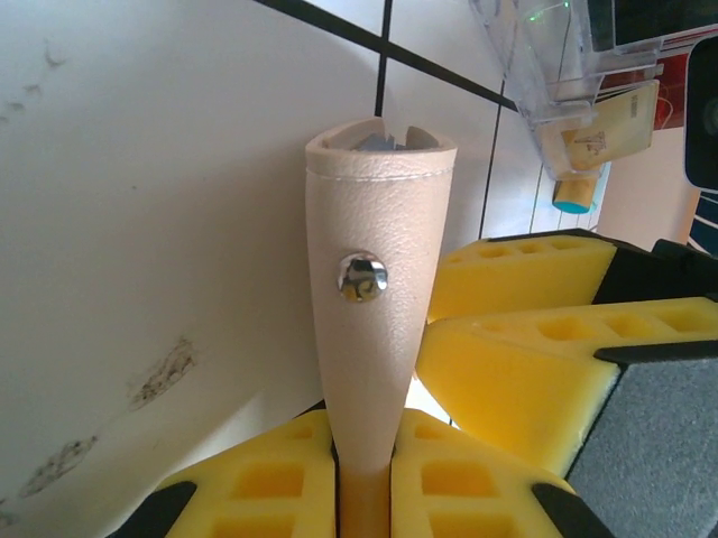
<question>How far must the end effector travel sideways and vertically to aim directly at the closed tan card holder at pixel (376,202), in metres? Number only. Use signs: + is right and down.</question>
<answer>+0.001, -0.055</answer>
